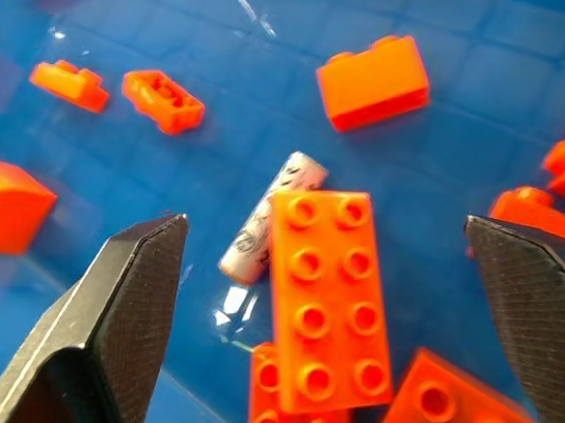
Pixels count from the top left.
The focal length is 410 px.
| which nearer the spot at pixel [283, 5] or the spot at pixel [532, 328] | the spot at pixel [532, 328] |
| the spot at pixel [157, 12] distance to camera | 18.9 cm |
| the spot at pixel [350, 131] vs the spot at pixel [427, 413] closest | the spot at pixel [427, 413] |
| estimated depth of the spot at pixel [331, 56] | 15.6 cm |
